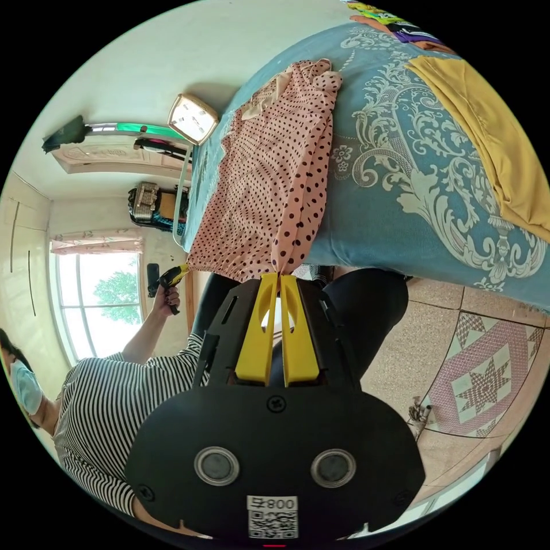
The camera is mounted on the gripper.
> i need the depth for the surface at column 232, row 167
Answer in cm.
50.1 centimetres
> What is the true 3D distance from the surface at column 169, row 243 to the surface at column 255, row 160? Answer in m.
3.207 metres
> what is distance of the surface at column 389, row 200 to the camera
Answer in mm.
165 millimetres
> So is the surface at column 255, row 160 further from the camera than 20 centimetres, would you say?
Yes
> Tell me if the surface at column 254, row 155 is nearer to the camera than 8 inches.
No
